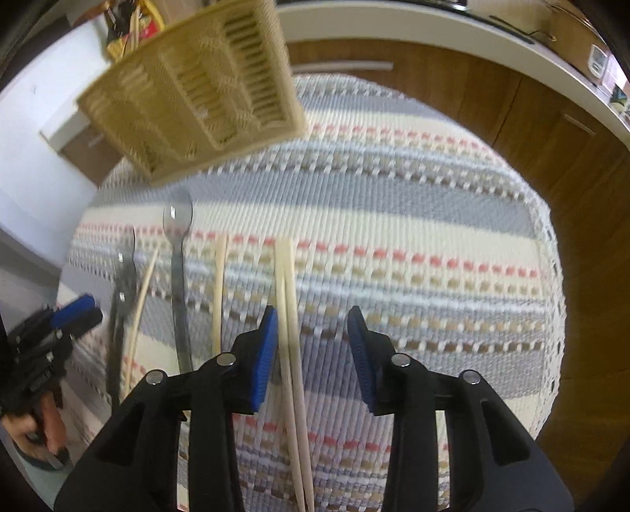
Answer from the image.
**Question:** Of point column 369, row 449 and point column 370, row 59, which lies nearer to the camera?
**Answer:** point column 369, row 449

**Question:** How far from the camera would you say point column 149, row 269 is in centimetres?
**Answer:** 18.5 cm

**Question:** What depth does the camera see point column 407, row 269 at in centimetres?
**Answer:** 15.3 cm

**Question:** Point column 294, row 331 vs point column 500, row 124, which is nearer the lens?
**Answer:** point column 294, row 331

